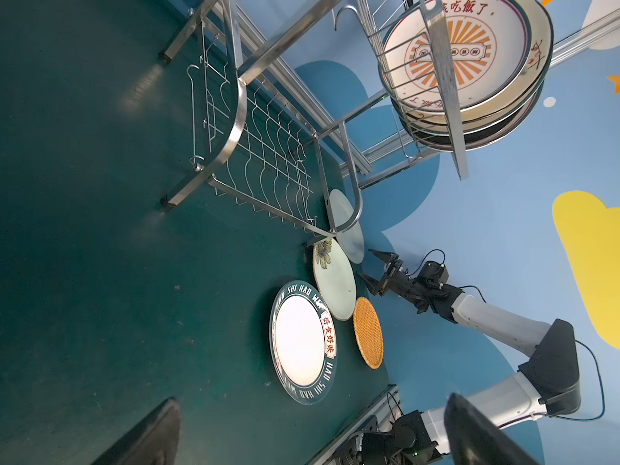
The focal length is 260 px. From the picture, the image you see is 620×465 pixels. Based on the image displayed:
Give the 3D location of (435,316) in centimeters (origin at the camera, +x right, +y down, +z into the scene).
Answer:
(37.4, 23.6, 75.0)

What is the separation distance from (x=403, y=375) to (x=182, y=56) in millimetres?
900

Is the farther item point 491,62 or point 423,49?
point 423,49

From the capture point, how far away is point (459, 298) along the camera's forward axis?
1.970ft

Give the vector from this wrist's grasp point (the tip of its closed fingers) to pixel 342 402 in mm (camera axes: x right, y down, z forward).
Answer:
(65, 272, 420)

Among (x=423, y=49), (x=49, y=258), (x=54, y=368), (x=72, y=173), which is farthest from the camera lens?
(x=423, y=49)

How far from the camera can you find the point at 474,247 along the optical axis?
0.728 metres

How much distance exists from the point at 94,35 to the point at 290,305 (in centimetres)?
42.4

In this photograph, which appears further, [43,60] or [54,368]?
[43,60]

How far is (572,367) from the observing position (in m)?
0.401

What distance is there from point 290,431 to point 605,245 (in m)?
0.789

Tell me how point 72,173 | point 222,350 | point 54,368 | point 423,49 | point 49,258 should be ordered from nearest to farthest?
point 54,368, point 49,258, point 72,173, point 222,350, point 423,49

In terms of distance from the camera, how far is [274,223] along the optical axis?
0.503m

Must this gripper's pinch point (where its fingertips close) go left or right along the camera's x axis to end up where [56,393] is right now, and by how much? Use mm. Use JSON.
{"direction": "left", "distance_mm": 201}

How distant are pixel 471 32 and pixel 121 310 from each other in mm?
523

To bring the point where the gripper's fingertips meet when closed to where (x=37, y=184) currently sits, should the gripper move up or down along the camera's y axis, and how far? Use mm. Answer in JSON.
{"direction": "up", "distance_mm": 96}

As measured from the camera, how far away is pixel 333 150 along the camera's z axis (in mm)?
838

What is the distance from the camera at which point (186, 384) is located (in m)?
0.278

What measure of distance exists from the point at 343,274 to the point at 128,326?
49.2 cm

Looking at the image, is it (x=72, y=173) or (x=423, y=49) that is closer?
(x=72, y=173)

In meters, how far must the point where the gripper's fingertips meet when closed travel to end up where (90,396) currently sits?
0.236

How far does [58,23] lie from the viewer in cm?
29.3

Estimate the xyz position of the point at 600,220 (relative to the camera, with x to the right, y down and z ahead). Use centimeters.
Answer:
(68.2, -2.6, 60.3)

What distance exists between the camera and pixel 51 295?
0.707 feet

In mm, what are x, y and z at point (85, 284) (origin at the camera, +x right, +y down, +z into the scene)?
(-204, 45, 236)

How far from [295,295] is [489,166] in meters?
0.658

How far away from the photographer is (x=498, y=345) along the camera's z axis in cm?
66.4
